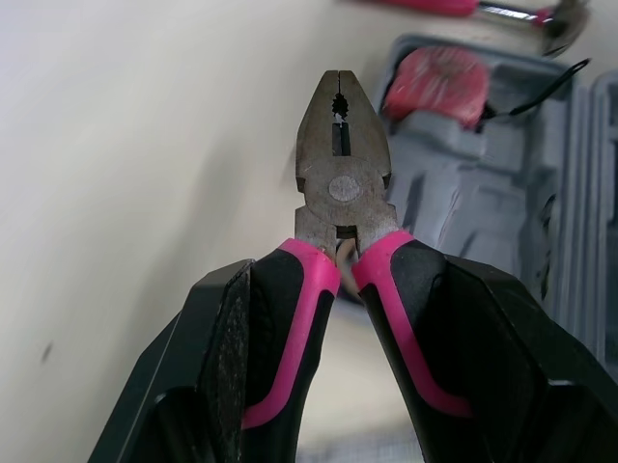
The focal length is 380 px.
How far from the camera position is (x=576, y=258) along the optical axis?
0.633ft

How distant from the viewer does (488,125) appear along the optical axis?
0.243m

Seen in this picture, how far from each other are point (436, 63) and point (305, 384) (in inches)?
9.38

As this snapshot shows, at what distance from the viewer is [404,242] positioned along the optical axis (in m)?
0.092

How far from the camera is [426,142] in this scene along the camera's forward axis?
229 mm

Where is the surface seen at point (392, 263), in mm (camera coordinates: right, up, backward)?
(19, -7, -87)

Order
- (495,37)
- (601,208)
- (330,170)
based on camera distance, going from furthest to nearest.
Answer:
(495,37) → (601,208) → (330,170)

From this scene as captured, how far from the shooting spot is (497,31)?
0.938 ft

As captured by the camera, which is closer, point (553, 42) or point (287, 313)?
point (287, 313)

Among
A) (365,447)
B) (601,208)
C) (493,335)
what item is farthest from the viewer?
(601,208)

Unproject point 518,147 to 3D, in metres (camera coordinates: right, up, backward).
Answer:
(0.128, 0.052, -0.234)

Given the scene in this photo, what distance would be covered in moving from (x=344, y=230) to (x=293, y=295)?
0.026 metres

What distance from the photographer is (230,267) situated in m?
0.085

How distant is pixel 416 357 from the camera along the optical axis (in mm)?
75

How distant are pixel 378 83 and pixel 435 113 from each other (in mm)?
48

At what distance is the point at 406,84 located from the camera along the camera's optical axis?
24.2 cm

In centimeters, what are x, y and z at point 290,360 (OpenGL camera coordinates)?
(-0.4, -2.6, -7.6)

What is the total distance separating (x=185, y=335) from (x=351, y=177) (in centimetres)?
6.6

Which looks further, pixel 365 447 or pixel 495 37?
pixel 495 37

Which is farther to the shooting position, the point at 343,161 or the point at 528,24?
the point at 528,24

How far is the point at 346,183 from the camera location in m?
0.108

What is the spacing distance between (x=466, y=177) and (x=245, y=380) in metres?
0.198

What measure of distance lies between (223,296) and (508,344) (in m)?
0.048
